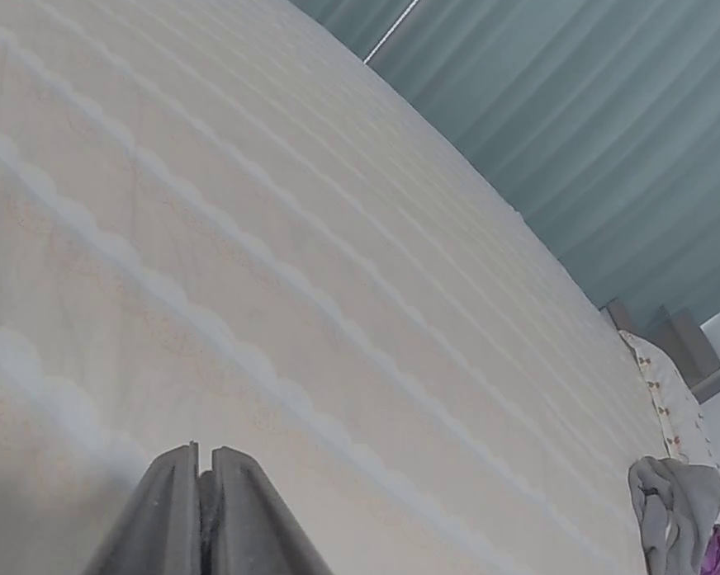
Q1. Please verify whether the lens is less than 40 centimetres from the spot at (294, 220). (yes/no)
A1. Yes.

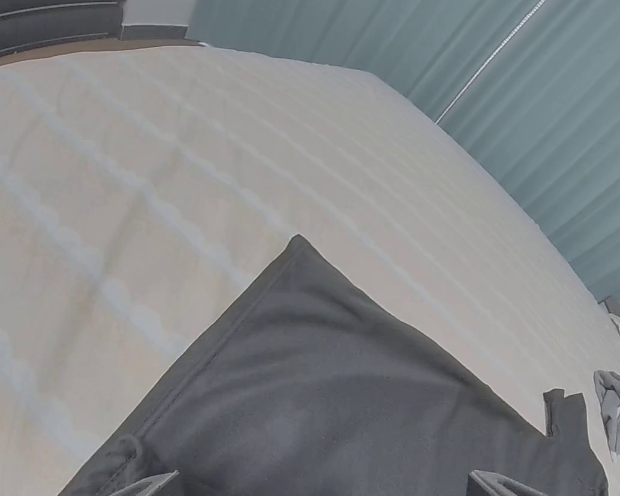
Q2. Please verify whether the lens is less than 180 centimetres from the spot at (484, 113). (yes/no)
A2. Yes.

